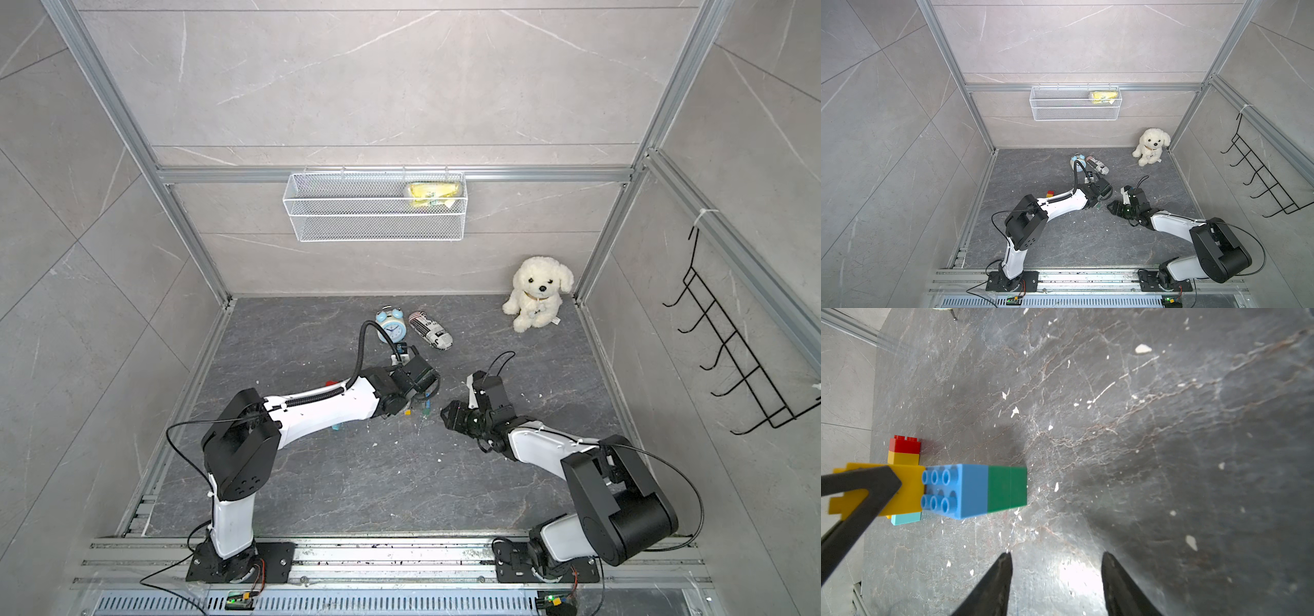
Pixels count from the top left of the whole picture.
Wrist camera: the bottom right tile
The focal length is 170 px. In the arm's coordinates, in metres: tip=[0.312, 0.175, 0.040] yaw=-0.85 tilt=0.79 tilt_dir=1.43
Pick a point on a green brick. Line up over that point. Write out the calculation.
Green brick: pixel (1008, 489)
Going straight down, the gripper lands at: (1083, 544)
Error right in the picture ≈ -0.055 m
Error up in the picture ≈ 0.034 m
Picture right, in the arm's axes = (cos(yaw), sin(yaw)) = (cos(-0.85), sin(-0.85)) = (0.660, -0.751)
Picture up, in the arm's axes = (-sin(yaw), cos(yaw)) = (0.751, 0.660)
Move = error right × picture right + error up × picture up = -0.055 × (0.660, -0.751) + 0.034 × (0.751, 0.660) = (-0.011, 0.064) m
Target = tip + move = (0.312, 0.175) + (-0.011, 0.064) = (0.301, 0.239) m
Length of the move = √((-0.011)² + 0.064²) = 0.065 m
Lined up to begin with (within 0.02 m)? 0.065 ≥ 0.02, so no
